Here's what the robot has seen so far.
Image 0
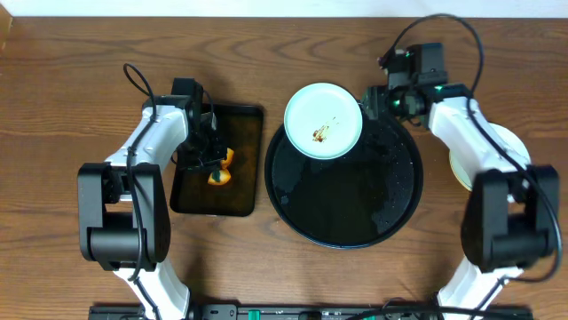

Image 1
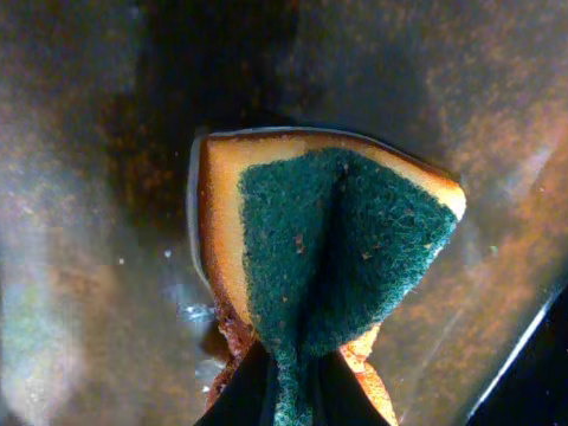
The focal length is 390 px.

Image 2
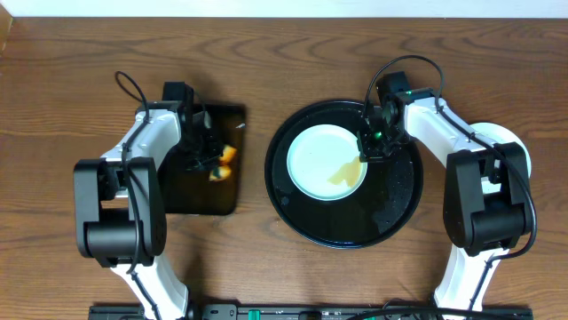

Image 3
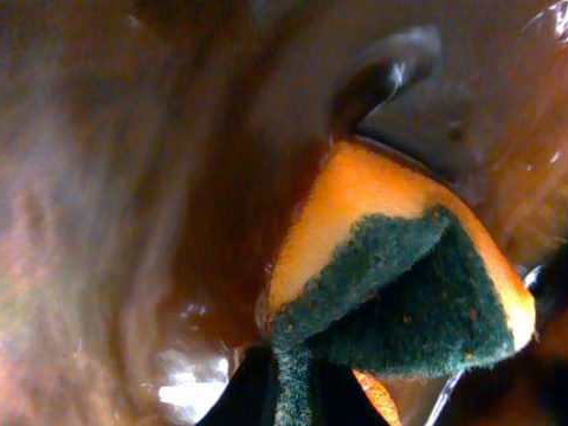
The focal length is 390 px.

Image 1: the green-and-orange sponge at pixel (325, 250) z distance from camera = 81mm.
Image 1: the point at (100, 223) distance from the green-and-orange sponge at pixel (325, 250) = 52mm.
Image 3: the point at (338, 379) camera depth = 67mm.
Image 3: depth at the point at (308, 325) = 74mm.
